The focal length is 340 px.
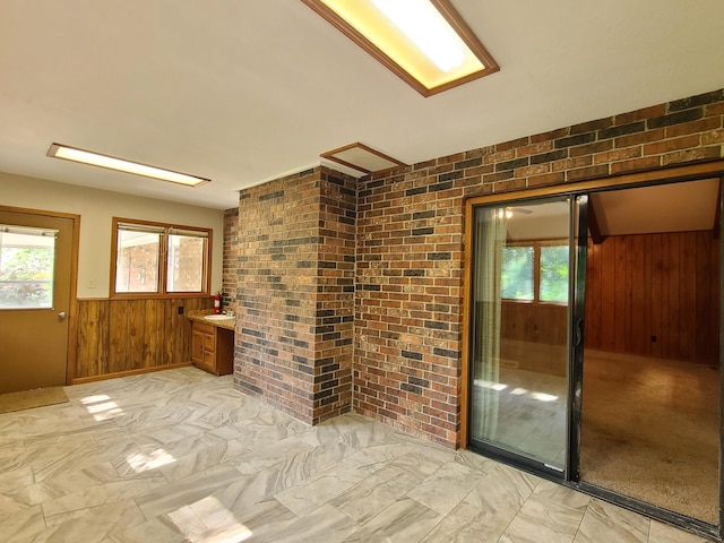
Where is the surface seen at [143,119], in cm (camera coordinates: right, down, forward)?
(-152, -106, 235)

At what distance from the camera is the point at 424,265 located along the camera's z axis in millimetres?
2998

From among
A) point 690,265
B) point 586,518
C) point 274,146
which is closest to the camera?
point 586,518

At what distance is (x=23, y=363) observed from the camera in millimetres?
3916

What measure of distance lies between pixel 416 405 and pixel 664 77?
2727 millimetres

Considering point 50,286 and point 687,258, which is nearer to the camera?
point 50,286

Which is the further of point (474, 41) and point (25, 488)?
point (25, 488)

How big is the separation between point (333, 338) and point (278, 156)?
5.88 feet

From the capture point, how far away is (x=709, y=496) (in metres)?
2.19

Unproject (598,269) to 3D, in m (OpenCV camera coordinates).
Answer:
(5.01, -0.04, 7.16)

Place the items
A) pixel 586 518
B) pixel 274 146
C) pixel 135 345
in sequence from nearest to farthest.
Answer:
pixel 586 518 → pixel 274 146 → pixel 135 345

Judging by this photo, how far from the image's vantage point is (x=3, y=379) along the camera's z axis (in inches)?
150

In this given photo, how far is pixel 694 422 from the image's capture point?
11.2 feet

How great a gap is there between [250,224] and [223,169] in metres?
0.78

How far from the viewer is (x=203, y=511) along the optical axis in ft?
6.55

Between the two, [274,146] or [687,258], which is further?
[687,258]

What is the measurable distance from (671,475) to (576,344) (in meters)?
1.22

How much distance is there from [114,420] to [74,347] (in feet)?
5.55

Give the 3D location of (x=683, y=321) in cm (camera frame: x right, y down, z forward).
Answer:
(591, 92, 621)

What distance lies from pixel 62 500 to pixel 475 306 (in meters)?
3.08

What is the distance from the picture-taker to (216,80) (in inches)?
73.2

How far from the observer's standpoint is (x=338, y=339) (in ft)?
11.2

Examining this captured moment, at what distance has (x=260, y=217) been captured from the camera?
12.8 ft
